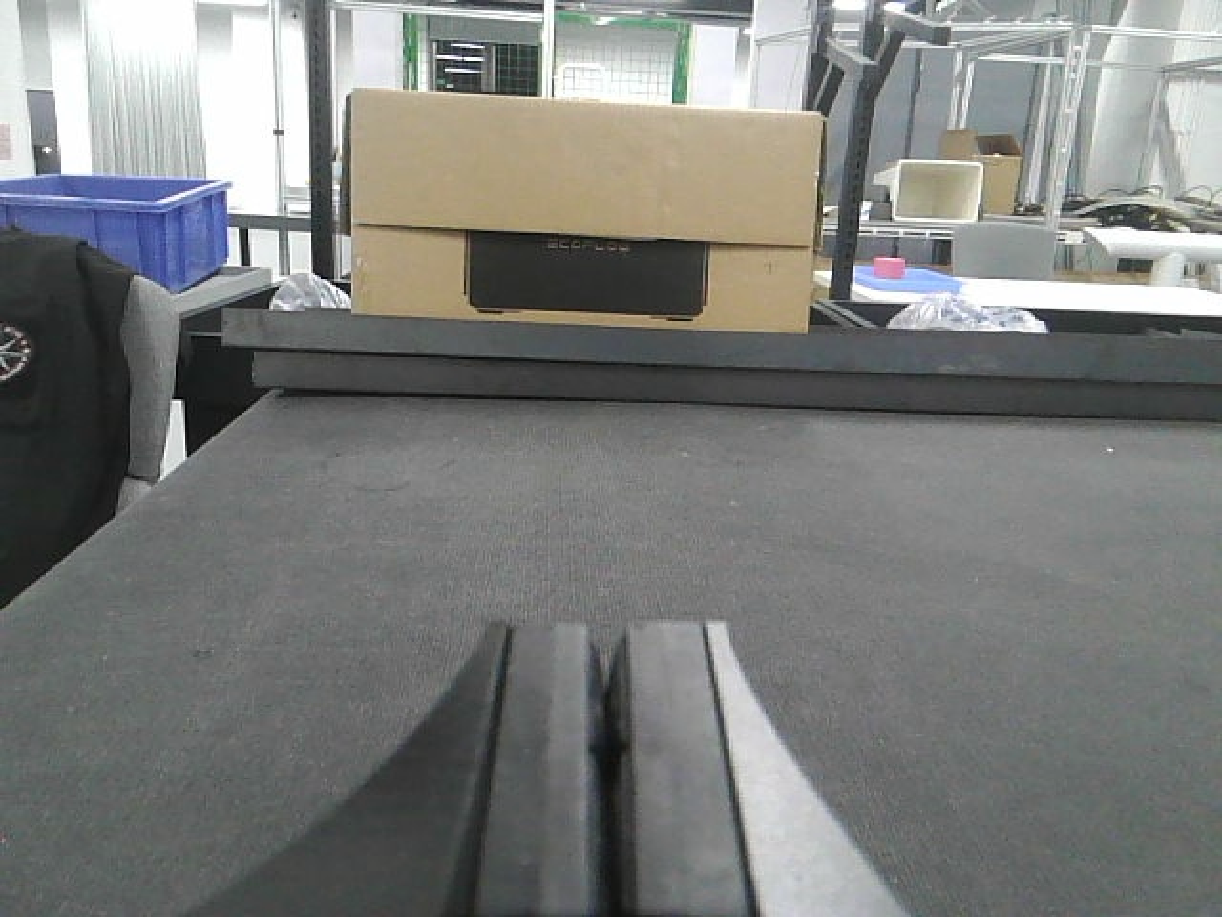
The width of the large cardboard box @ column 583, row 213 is 21.6 cm.
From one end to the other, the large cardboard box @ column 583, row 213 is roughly 47.1 cm.
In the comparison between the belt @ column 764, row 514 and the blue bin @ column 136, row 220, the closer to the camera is the belt.
